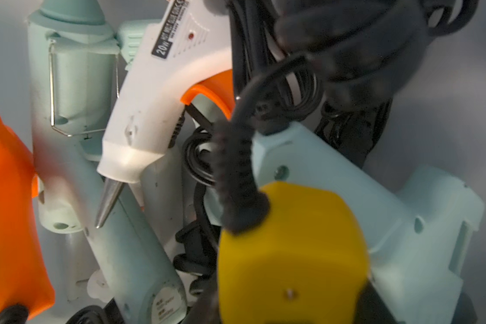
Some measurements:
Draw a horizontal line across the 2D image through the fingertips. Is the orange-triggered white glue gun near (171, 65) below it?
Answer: no
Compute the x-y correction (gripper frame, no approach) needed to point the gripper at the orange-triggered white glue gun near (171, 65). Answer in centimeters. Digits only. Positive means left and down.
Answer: [5.2, -5.4]
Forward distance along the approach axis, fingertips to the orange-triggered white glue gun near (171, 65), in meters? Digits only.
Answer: 0.060
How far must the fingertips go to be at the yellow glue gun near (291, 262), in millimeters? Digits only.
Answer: 38
